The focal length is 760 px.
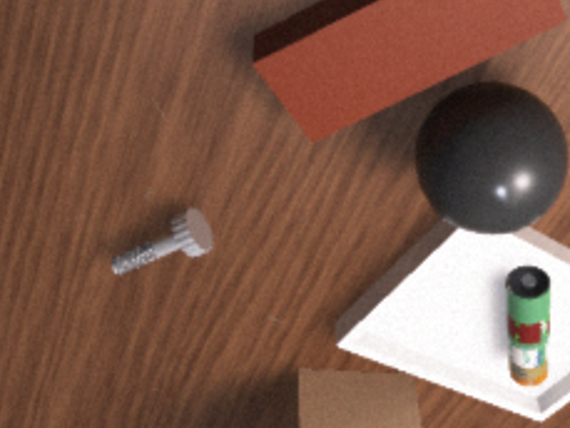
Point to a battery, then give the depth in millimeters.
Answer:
[528,324], 344 millimeters

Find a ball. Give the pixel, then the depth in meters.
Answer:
(491, 158), 0.243 meters

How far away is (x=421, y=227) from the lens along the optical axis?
13.14 inches

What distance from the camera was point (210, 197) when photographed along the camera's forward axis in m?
0.320

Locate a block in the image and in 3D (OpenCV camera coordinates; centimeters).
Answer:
[411, 23], at (4.1, -6.3, 24.3)

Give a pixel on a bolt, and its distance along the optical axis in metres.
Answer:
(185, 235), 0.311 metres

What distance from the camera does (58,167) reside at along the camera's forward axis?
309mm

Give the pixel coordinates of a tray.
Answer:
(471, 317)

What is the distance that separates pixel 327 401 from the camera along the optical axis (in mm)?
386

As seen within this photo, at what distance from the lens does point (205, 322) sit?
0.373 m
